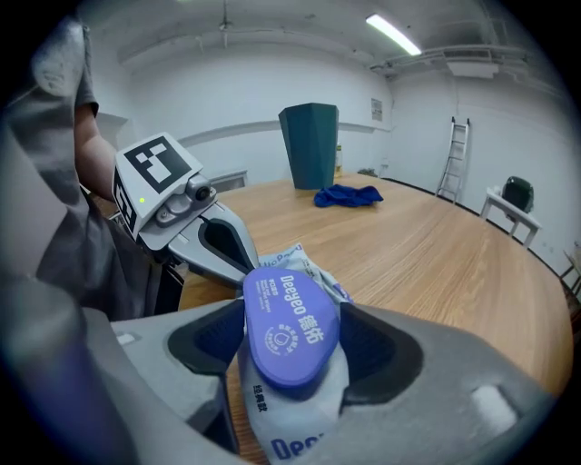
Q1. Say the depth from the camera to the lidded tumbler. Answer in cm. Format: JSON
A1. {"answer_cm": null}

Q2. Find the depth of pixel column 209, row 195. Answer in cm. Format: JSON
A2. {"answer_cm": 14.4}

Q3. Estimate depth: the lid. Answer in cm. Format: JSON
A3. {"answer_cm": 8.0}

